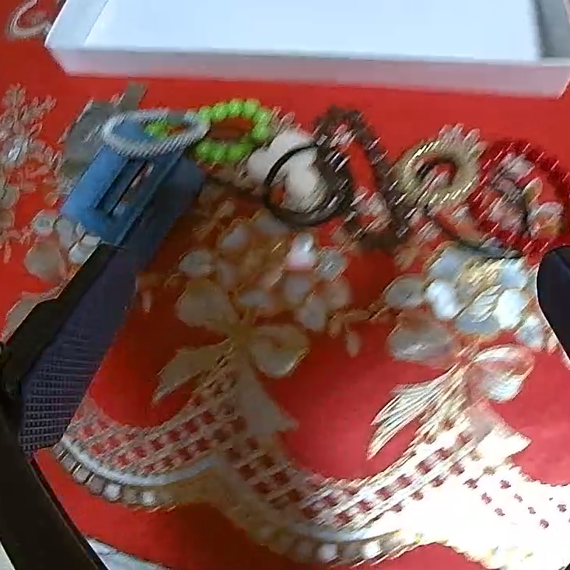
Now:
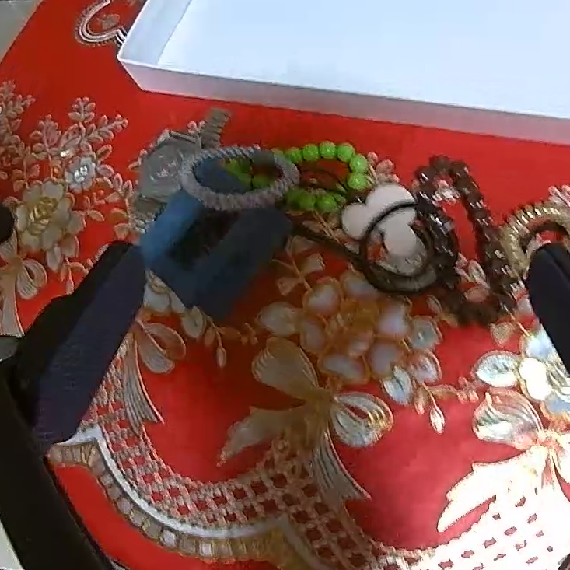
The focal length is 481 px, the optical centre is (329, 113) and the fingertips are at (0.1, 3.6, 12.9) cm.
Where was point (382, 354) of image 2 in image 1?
[293, 285]
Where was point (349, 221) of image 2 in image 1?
[254, 166]
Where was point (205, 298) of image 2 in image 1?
[127, 244]
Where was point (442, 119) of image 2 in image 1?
[338, 72]
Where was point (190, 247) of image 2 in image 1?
[111, 201]
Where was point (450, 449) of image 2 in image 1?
[370, 372]
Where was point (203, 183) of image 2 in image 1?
[122, 140]
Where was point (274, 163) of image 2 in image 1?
[186, 120]
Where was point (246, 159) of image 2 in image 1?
[161, 119]
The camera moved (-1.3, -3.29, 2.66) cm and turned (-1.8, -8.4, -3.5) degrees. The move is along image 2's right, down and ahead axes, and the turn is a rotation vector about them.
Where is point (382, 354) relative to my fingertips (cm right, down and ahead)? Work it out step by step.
Same point in image 1: (293, 285)
Lens distortion: too large to triangulate
Depth by eye ≈ 19.5 cm
Right of the camera ≈ 2.4 cm
Down from the camera ≈ 10.8 cm
Offset = (right, down, depth) − fingertips = (2.4, 10.8, 19.5) − (0.1, 3.6, 12.9) = (2.3, 7.2, 6.6) cm
Between the fingers? no
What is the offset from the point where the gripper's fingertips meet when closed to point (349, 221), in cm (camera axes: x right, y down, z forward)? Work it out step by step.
Same point in image 1: (254, 166)
Lens distortion: small
With the camera's turn undone = (254, 166) rotated by (1.8, 8.4, 3.5) degrees = (323, 148)
Parallax in y = 148 − 221 = -73 px
Pixels from centre = 148 − 113 = 35 px
Depth = (focal length × move down − pixels from centre × move ahead) / parallax = (481 × (-3.29) − 35 × 2.66) / (-73) = (-1582.49 − 93.1) / (-73) = -1675.59 / (-73) = 23.0 cm
Right of the camera = (x − centre x) × depth / focal length = (349 − 329) × 23.0 / 481 = 1.0 cm
Down from the camera = (y − centre y) × depth / focal length = (221 − 113) × 23.0 / 481 = 5.2 cm
Offset = (right, down, depth) − fingertips = (1.0, 5.2, 23.0) − (0.1, 3.6, 12.9) = (0.9, 1.6, 10.1) cm
Between the fingers? no
